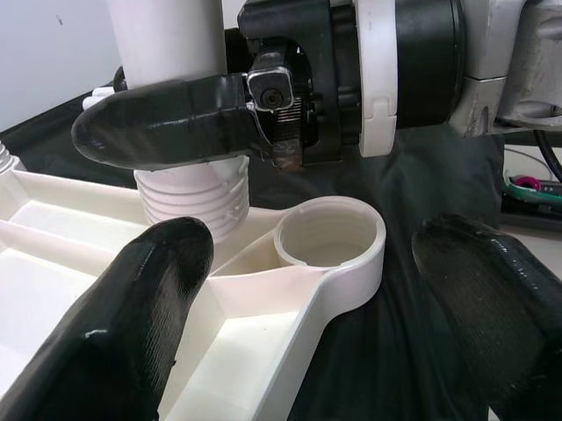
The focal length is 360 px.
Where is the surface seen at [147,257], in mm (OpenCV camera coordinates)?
(-27, 9, 71)

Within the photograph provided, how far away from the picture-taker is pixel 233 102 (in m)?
0.100

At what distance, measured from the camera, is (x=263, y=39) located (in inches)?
4.05

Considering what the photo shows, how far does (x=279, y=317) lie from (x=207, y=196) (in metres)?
0.066

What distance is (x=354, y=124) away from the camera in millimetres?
112

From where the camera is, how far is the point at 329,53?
0.332ft

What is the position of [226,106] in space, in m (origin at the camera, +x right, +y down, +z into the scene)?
(-0.016, -0.029, 0.101)

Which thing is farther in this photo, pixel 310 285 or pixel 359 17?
pixel 310 285

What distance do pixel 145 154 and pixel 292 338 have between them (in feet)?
0.294

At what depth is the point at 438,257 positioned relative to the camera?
0.089m

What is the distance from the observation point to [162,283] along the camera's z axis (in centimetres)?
6.9

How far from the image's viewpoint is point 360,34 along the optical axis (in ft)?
0.324

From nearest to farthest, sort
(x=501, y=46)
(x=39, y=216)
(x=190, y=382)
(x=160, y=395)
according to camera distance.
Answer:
(x=160, y=395)
(x=501, y=46)
(x=190, y=382)
(x=39, y=216)

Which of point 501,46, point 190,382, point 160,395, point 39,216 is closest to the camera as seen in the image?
point 160,395

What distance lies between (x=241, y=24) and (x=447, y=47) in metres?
0.057

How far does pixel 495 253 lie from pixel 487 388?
2.6 cm

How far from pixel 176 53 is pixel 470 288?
0.103m

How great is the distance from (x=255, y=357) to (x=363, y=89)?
117mm

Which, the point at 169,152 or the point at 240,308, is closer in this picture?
the point at 169,152

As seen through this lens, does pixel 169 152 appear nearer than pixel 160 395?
No

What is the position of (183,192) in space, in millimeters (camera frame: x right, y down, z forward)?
(-39, -7, 139)

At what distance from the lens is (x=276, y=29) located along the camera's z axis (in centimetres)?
10.1

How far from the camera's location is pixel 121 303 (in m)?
0.061
